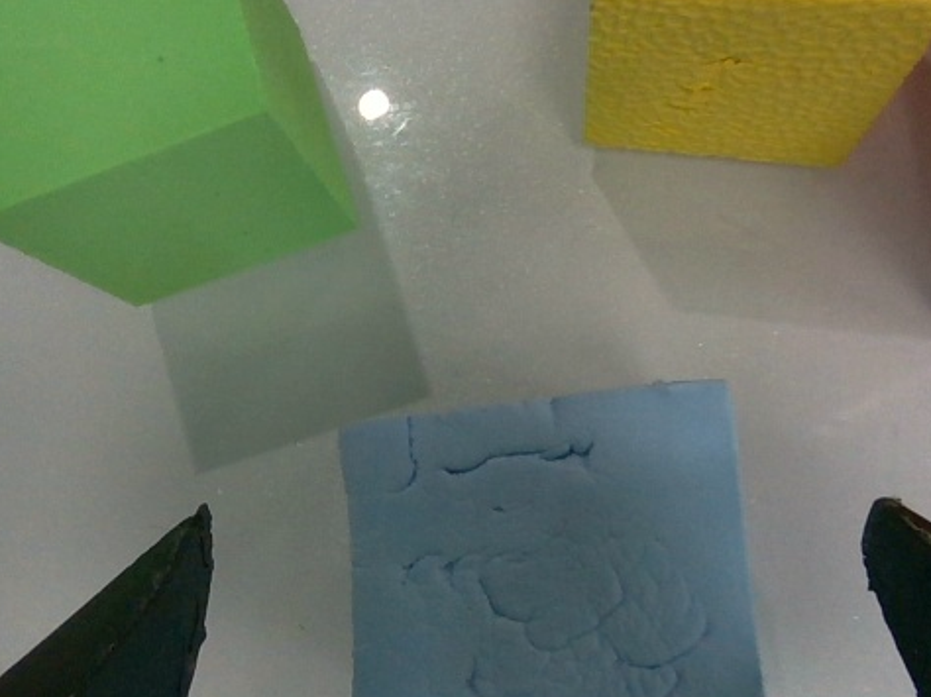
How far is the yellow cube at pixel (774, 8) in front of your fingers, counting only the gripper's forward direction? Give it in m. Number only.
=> 0.071
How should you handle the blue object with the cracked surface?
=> Grip it gently by its sides
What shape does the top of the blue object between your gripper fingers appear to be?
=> Roughly square
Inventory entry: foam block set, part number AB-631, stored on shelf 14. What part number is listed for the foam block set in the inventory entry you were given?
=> AB-631
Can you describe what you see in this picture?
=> A green block, a yellow textured block and a blue block with a cracked surface sit on a shiny pale surface, with dark gripper fingertips at the lower left and right edges.
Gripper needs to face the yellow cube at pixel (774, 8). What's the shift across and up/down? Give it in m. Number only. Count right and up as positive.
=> +0.050, +0.054
